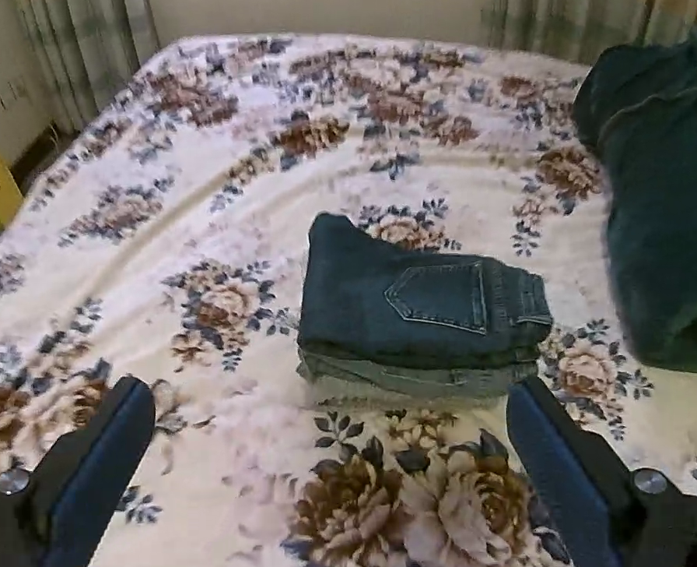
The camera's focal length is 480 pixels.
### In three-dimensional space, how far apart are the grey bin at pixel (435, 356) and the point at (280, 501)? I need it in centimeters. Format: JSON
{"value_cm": null}

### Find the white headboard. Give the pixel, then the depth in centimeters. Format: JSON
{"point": null, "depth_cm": null}

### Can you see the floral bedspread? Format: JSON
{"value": true}

